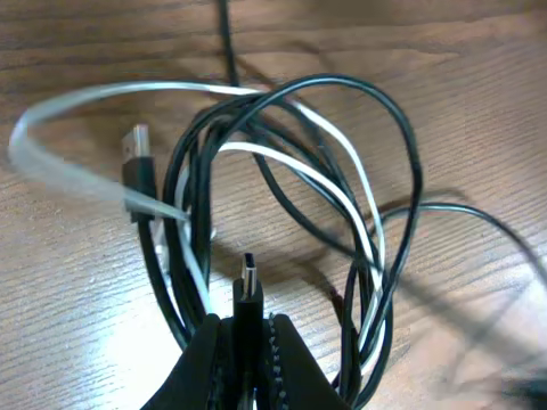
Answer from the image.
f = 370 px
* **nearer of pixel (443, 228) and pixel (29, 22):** pixel (29, 22)
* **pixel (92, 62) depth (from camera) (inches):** 7.2
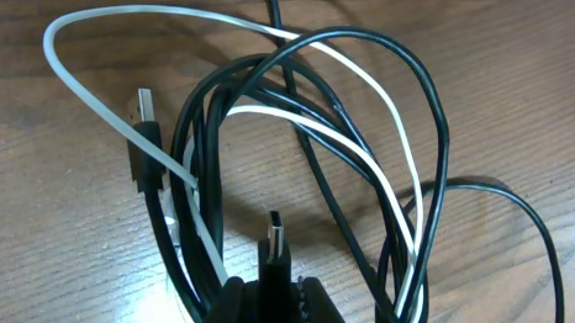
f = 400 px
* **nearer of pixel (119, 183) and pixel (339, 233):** pixel (119, 183)
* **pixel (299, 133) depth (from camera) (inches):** 8.7
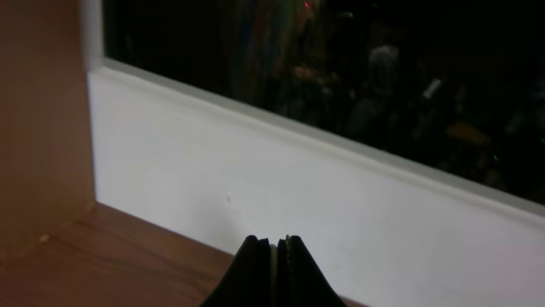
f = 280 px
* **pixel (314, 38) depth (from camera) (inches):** 22.0
